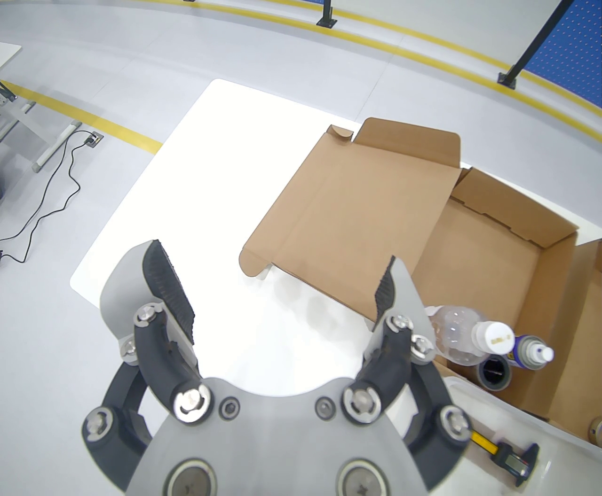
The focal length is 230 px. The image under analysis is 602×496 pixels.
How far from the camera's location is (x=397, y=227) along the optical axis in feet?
1.204

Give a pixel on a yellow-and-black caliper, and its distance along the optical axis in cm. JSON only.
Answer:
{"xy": [506, 462], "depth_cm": 29.2}

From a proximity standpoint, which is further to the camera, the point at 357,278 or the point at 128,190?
the point at 128,190

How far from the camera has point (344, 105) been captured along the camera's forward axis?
1517 mm

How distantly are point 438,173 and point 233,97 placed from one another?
1.596ft

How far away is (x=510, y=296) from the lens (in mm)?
371

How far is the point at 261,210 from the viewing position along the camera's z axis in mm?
452

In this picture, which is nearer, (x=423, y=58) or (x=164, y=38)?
(x=423, y=58)

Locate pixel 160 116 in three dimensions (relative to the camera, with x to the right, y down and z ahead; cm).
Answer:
(-88.8, -95.6, 155.5)

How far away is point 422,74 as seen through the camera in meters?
1.550

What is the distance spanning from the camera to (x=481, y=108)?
143.0 centimetres

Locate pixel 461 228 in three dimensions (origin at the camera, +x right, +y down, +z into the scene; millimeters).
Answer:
(330, -40, 409)

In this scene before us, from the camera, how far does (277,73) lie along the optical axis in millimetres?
1640

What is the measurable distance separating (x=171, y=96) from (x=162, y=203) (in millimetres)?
1642

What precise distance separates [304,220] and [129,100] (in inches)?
80.08

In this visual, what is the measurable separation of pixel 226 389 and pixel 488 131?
6.734ft

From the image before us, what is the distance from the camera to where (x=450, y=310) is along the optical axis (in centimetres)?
25.1
